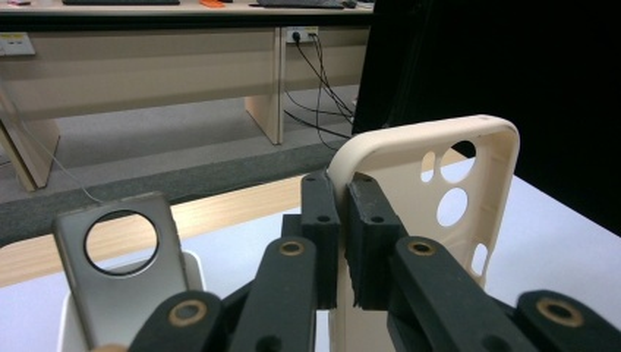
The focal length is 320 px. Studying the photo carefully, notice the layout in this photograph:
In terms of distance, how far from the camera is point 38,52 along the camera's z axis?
1221 mm

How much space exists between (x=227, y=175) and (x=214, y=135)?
457 millimetres

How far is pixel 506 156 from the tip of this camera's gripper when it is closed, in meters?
0.117

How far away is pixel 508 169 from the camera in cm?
17.5

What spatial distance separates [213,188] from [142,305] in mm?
1358

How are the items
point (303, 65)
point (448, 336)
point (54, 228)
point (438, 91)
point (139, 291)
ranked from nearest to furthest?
point (448, 336)
point (54, 228)
point (139, 291)
point (438, 91)
point (303, 65)

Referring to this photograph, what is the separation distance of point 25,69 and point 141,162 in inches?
24.57

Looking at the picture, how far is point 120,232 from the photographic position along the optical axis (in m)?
0.443

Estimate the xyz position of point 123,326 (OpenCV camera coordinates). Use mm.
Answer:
(-149, 120, 252)

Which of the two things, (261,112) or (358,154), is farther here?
(261,112)

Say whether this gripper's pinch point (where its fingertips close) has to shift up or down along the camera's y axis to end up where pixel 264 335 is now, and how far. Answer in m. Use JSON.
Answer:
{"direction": "down", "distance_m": 0.017}

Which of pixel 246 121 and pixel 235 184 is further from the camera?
pixel 246 121

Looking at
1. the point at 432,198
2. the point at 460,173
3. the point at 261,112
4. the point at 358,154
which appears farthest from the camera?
the point at 261,112

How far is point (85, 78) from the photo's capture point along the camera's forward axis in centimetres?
134.3

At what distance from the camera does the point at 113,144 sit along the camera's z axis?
1853 mm

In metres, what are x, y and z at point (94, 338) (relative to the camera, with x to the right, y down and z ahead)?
(-0.166, 0.124, 0.242)

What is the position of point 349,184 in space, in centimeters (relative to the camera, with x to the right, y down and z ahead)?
(1.2, 0.2, 10.0)

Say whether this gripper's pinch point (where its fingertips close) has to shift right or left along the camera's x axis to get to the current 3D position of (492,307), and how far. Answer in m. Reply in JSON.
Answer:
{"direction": "right", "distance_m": 0.021}

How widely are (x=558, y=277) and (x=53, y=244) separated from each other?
658mm

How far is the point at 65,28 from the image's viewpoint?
917 mm

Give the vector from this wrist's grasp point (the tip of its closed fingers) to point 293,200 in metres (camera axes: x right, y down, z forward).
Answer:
(-0.036, 0.031, 0.408)

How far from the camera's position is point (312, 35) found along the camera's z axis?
5.287ft

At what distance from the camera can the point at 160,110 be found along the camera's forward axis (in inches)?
89.14

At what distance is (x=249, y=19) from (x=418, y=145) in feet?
3.820

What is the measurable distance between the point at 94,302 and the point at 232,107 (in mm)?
2255

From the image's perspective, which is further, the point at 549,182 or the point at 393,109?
the point at 393,109

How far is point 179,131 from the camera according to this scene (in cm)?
203.3
